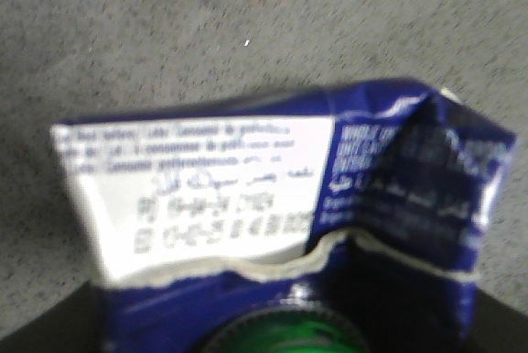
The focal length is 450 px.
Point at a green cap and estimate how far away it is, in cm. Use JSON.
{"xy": [291, 338], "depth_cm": 6.9}
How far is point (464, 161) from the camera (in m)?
0.07
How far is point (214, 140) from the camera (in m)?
0.06
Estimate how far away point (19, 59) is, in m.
0.32
